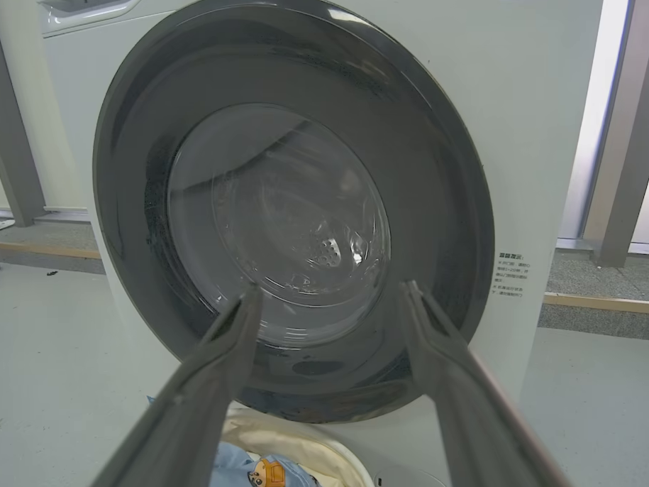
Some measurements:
Q1. How distant is the door at pixel column 294, row 202 from point column 14, row 167? Use centimeters.
A1. 206.8 centimeters.

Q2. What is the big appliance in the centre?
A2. A front-loading washing machine

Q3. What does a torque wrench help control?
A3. How tightly a bolt is turned

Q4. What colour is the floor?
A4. The floor is a pale grey.

Q5. How far away does point column 469, row 256 sit from the point where this was shot? Use centimeters.
A5. 31.6 centimeters.

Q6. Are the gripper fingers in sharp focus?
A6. No, the gripper fingers look blurry.

